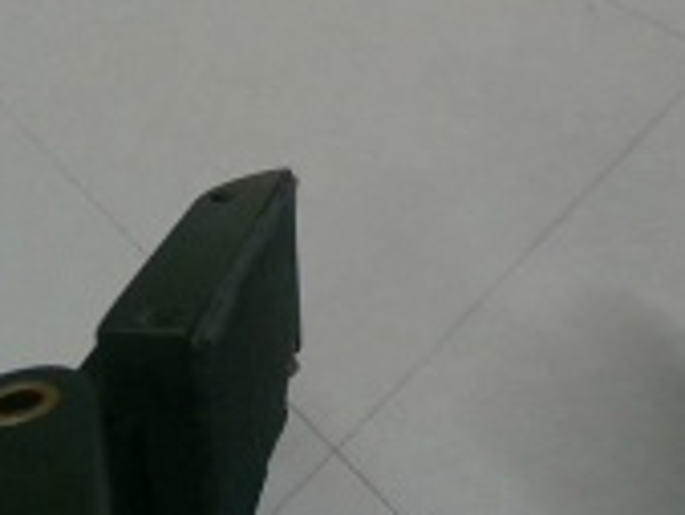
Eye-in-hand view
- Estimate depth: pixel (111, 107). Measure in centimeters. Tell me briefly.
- The distance between the lens and pixel (111, 107) is 18.3 centimeters.
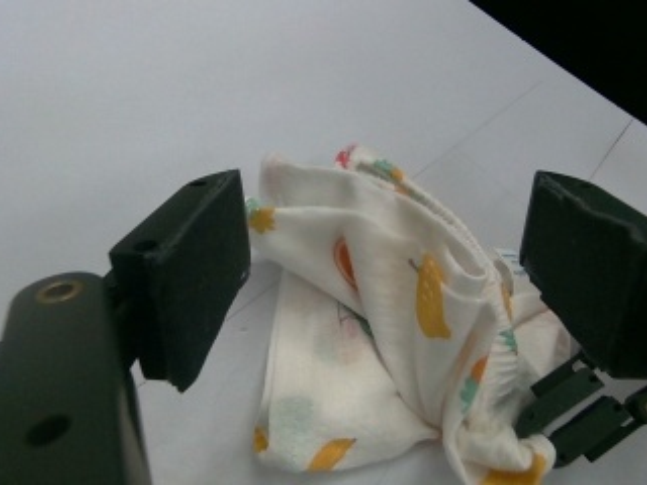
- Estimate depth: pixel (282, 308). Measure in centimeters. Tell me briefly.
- The distance between the lens and pixel (282, 308) is 20.3 centimeters.
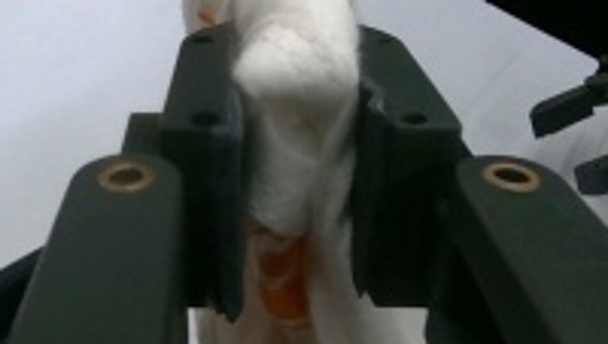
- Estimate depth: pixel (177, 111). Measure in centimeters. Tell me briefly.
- The distance between the lens and pixel (177, 111) is 8.4 centimeters.
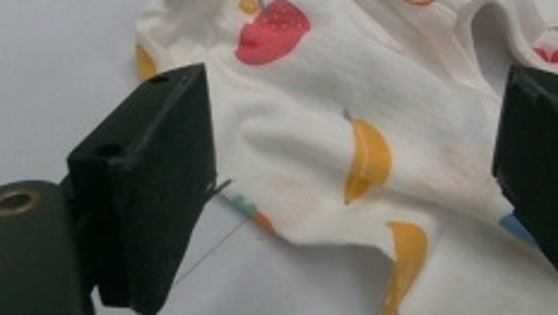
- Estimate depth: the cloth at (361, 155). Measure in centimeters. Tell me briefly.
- The distance between the lens and the cloth at (361, 155) is 19.1 centimeters.
